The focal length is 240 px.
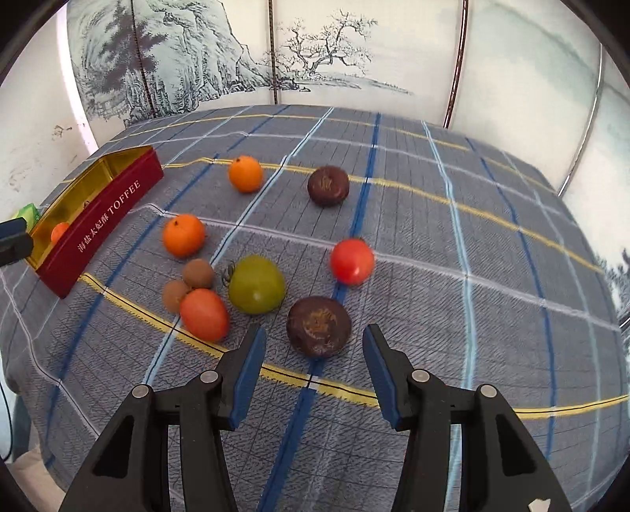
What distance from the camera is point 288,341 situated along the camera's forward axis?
149 millimetres

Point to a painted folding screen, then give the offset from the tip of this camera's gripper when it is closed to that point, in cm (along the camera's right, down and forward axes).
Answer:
(315, 58), offset (0.5, -59.2, 33.8)

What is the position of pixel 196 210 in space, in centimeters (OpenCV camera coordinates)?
(-12.6, -6.1, 23.3)

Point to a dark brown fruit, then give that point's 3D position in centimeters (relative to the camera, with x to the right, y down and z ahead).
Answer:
(318, 332), at (0.3, 3.6, 13.1)

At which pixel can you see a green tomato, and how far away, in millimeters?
(257, 283), 140 millimeters

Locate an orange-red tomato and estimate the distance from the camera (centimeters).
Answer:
[204,313], 13.1 centimeters

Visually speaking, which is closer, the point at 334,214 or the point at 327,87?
the point at 334,214

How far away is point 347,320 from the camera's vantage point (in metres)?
0.138

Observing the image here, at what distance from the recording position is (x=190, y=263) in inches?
6.43

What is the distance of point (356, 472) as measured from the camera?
0.097 meters

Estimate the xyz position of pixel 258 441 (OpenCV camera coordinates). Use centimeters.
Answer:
(-3.1, 9.9, 10.9)

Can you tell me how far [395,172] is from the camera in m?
0.275

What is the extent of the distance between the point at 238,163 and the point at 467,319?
0.248 metres

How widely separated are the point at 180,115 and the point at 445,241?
0.744 m

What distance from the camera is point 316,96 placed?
555 millimetres

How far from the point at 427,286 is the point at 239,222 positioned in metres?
0.174

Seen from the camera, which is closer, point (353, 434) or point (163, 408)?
point (163, 408)

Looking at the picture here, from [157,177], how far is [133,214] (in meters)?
0.083

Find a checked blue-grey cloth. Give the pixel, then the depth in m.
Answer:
(472, 275), 0.179 m

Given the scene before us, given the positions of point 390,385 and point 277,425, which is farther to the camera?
point 277,425

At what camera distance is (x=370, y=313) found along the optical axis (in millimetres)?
160

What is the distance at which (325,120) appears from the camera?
399mm

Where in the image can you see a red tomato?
[352, 260]
